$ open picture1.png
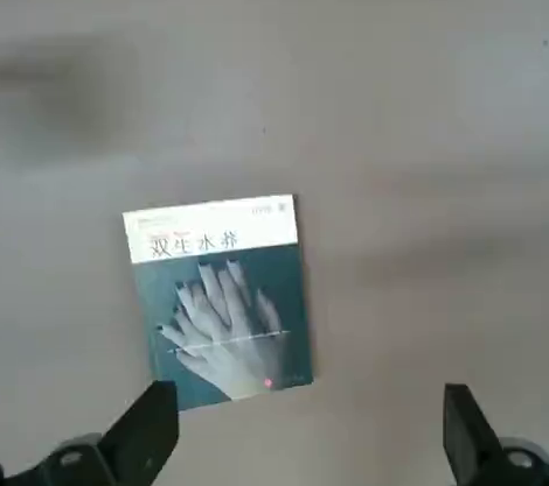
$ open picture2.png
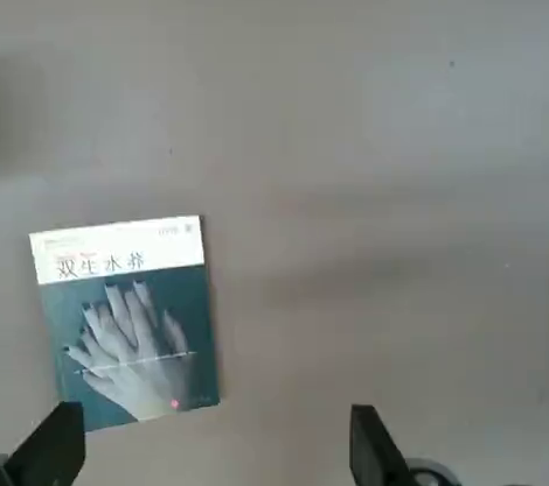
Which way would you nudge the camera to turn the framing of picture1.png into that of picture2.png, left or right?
Right.
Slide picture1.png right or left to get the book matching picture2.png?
Left.
